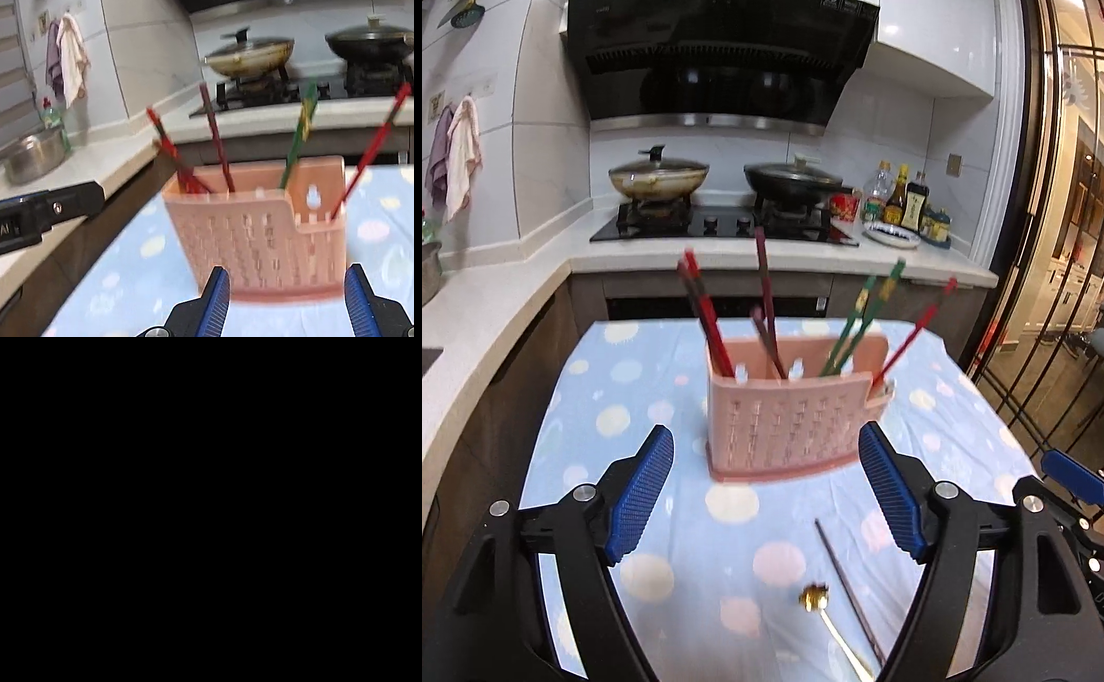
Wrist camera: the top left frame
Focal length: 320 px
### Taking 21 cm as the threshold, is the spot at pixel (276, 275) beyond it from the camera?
yes

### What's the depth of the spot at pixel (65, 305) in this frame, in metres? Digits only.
0.429

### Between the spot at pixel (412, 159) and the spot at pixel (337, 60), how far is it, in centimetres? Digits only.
64.7

